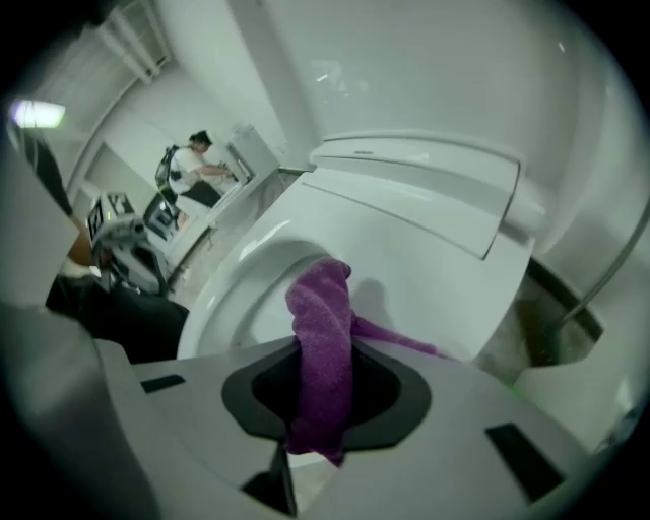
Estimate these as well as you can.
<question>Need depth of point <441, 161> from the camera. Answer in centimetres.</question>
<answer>Approximately 11 cm.</answer>
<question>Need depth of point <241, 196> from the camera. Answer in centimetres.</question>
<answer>Approximately 87 cm.</answer>
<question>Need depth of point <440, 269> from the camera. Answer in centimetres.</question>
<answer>Approximately 11 cm.</answer>
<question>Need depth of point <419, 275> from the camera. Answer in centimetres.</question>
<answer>Approximately 11 cm.</answer>
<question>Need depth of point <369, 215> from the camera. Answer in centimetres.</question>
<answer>Approximately 17 cm.</answer>
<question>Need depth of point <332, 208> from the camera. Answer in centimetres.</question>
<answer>Approximately 21 cm.</answer>
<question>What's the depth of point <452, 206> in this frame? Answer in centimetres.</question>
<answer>Estimated at 12 cm.</answer>
